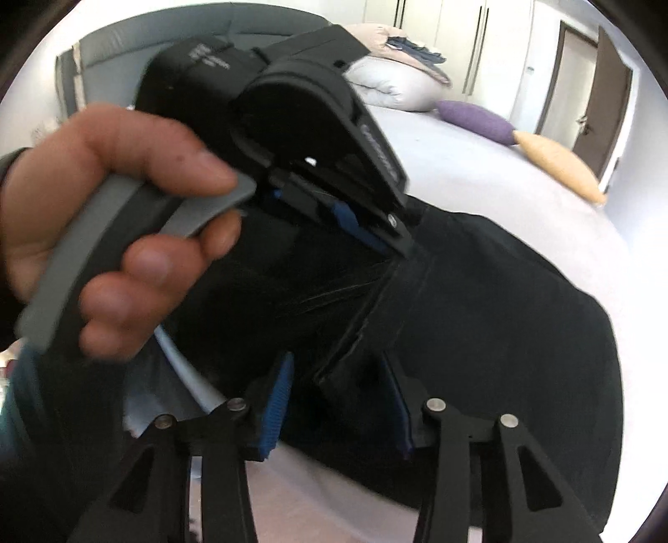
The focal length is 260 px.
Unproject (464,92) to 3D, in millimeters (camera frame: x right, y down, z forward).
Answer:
(1466, -2241, 2054)

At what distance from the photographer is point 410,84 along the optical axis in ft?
2.885

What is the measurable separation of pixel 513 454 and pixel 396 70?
4.279 ft

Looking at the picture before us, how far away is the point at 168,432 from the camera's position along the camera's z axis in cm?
6.1

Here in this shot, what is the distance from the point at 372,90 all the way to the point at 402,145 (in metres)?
0.568

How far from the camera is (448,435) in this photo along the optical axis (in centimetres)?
6.4

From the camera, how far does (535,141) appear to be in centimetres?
65.4

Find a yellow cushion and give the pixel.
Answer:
[560, 166]

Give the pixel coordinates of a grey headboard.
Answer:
[125, 45]

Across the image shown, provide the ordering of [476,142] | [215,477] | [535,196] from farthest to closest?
[476,142], [535,196], [215,477]

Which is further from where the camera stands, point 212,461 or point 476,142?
point 476,142

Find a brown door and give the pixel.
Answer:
[601,100]

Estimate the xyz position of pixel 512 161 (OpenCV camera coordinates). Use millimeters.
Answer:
(624, -446, 680)

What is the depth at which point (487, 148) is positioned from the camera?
724mm

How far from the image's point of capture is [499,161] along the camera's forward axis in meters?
0.626

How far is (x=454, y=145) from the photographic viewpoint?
2.088 ft

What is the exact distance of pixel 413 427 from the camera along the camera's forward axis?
0.229 feet

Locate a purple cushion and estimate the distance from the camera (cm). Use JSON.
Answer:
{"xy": [476, 117], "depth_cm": 82.6}

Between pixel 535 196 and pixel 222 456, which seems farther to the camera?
pixel 535 196
